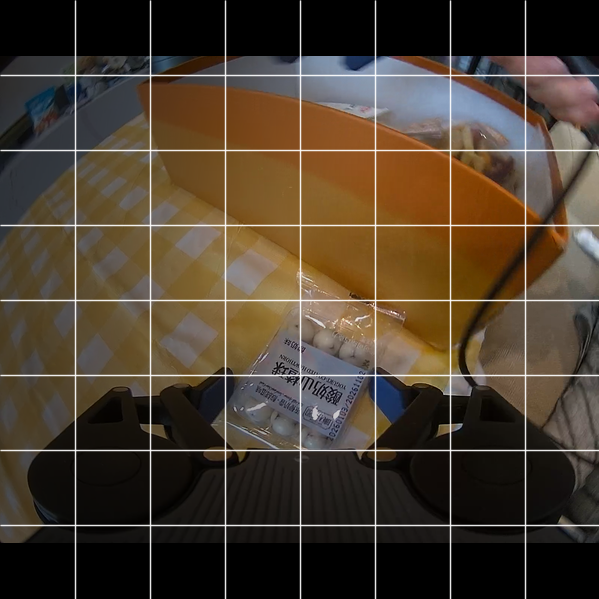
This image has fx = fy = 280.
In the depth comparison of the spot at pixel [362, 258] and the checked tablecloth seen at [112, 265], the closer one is the spot at pixel [362, 258].
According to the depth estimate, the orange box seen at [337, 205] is 135 millimeters from the camera.
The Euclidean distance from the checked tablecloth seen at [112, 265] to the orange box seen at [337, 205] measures 187 millimeters.
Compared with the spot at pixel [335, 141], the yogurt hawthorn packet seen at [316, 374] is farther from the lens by 40 millimeters.
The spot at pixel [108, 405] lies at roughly 72 millimeters from the camera.
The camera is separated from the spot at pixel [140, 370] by 156 millimeters.
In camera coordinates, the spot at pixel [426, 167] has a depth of 86 millimeters.
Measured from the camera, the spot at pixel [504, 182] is 171 millimeters away.
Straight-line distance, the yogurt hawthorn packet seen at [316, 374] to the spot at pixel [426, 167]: 111 millimeters.
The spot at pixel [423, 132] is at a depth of 198 millimeters.
